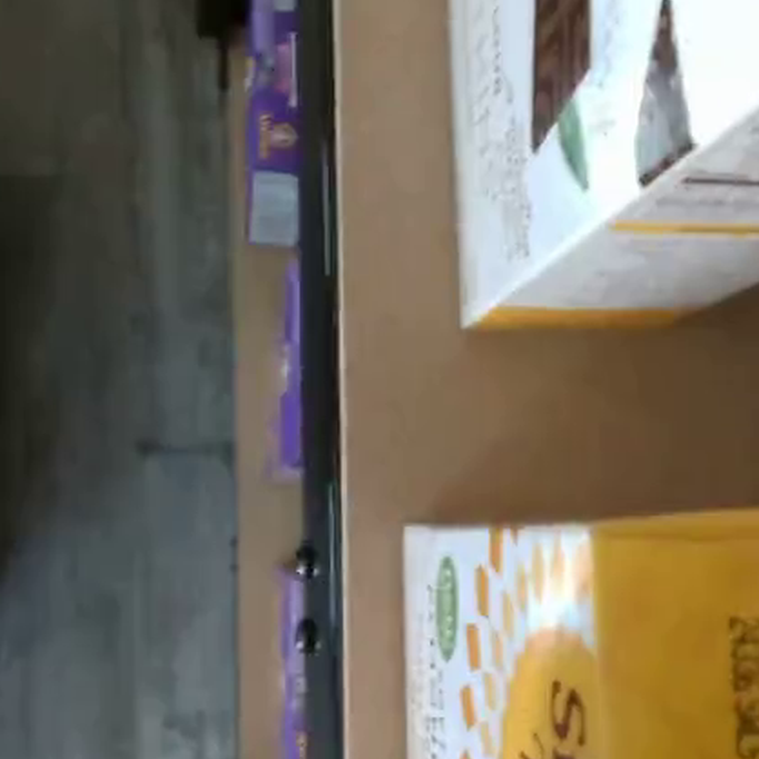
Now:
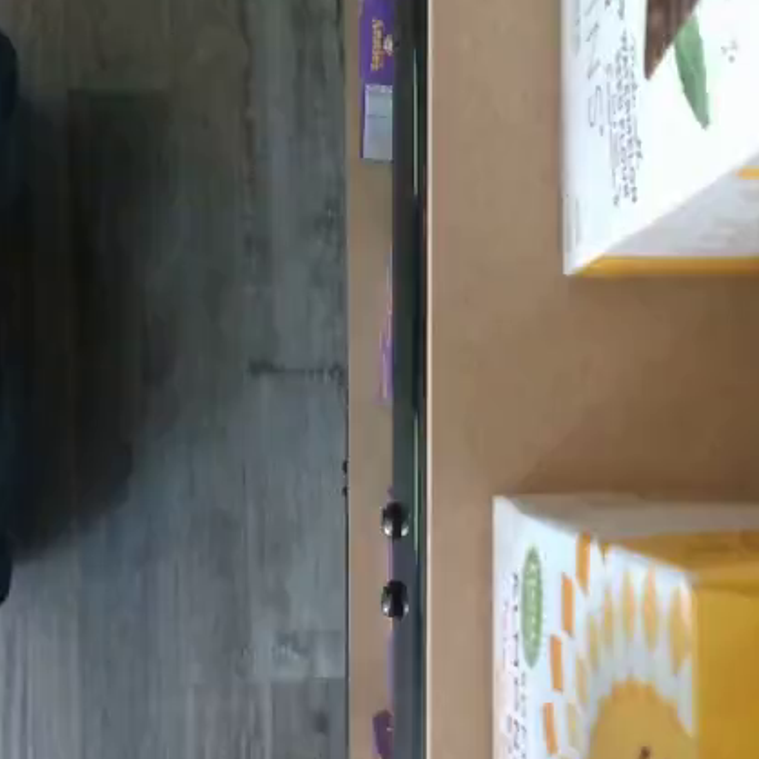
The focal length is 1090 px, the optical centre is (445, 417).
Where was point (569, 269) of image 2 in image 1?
[466, 322]
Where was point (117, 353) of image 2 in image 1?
out of view
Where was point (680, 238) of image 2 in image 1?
[564, 289]
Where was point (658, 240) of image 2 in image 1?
[544, 291]
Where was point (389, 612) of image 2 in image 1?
[302, 649]
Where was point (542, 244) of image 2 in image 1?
[442, 300]
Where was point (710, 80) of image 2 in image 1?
[588, 151]
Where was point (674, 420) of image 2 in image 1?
[562, 455]
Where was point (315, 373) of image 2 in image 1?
[202, 452]
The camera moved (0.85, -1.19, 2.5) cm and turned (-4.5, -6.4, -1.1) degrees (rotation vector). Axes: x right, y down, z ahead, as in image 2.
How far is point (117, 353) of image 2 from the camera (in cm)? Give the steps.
Match in image 1: out of view, so can't triangulate
Depth ≈ 93.6 cm
